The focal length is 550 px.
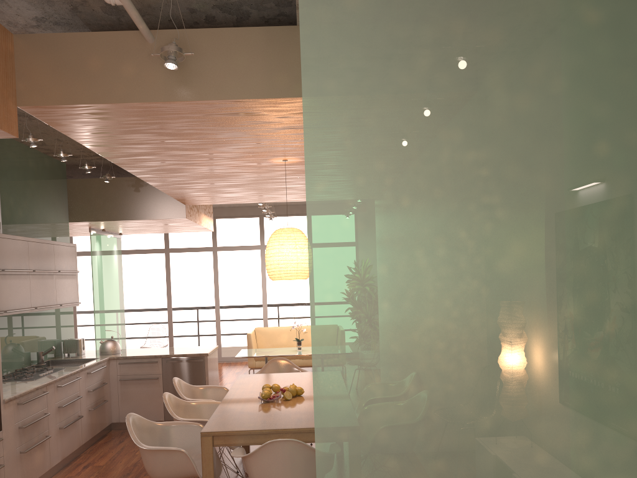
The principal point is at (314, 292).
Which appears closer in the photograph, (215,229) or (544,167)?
(544,167)

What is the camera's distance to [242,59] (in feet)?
10.1

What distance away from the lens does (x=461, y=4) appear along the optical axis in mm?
2046

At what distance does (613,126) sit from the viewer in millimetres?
2067

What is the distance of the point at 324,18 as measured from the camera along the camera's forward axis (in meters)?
2.04

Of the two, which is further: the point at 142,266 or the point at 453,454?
the point at 142,266

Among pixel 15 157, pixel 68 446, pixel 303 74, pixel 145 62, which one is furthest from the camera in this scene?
pixel 15 157

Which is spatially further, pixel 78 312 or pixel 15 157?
pixel 78 312

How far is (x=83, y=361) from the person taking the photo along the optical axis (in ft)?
21.6

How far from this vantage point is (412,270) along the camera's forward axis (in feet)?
6.79

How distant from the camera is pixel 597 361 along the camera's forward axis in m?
2.09

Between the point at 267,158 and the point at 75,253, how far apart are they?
3.21m

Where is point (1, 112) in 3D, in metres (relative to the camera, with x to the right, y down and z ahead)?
(-1.66, -0.95, 2.91)

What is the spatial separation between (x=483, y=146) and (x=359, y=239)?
0.58m

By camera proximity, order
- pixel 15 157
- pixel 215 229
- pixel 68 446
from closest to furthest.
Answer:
pixel 68 446 < pixel 15 157 < pixel 215 229

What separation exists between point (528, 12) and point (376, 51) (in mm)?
588

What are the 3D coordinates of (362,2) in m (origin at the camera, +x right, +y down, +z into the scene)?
(0.18, -1.08, 2.04)

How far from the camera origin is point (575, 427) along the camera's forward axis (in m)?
2.10

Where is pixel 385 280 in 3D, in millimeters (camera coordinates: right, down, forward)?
(270, -45, 2072)

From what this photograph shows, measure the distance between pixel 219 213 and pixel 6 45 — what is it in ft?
28.6

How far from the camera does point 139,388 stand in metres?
6.68

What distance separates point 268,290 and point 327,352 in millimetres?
9769

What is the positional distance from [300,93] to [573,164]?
5.24 feet
